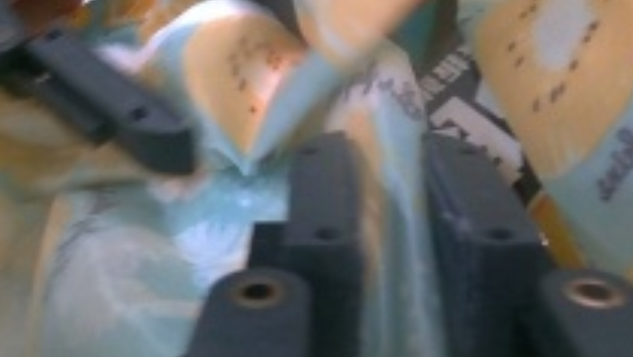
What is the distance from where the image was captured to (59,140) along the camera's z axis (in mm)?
162

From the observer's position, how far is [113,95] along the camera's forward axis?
0.125 meters

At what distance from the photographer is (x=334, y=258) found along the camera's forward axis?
0.077 metres

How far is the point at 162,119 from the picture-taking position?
0.124m

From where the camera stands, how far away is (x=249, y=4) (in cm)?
16.8
